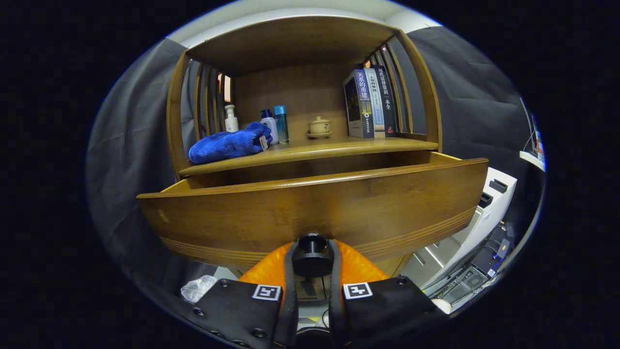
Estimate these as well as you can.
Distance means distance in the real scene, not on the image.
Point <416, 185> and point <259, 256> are 20 cm apart.
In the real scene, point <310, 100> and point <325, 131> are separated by 18 cm, point to point.
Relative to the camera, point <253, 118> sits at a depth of 56 cm.
